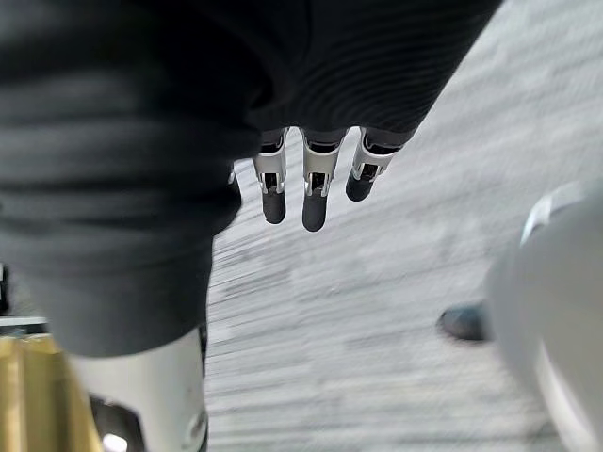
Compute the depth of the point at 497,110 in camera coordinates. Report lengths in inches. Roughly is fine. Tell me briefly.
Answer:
Along the camera's viewing axis, the point at 497,110 is 19 in out.
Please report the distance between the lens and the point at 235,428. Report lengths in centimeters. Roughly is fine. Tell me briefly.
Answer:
Relative to the camera, the point at 235,428 sits at a depth of 68 cm.
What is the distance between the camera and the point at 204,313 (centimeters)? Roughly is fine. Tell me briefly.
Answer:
Looking through the camera, the point at 204,313 is about 7 cm away.
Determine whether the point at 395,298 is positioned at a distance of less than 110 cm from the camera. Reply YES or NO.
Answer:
YES
